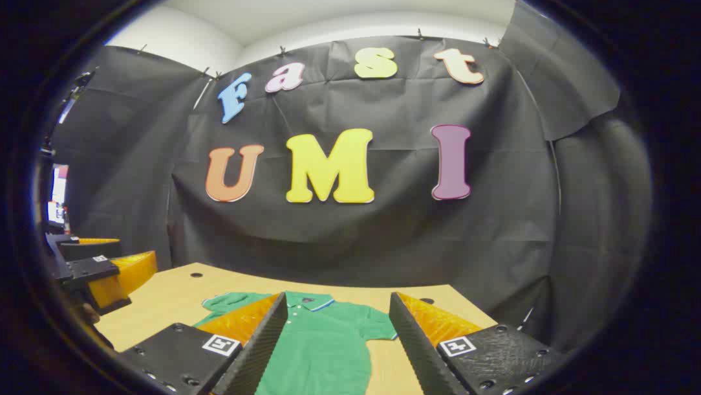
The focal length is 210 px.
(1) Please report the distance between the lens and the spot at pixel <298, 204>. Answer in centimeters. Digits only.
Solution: 77
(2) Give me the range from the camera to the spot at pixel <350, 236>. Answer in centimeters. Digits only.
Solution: 73
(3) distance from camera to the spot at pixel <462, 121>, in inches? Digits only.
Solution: 26
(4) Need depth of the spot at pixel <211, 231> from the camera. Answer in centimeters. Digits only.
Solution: 81
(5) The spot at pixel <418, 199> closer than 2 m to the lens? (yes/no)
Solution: Yes.
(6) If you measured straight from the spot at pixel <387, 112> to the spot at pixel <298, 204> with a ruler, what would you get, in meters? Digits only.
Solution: 0.53
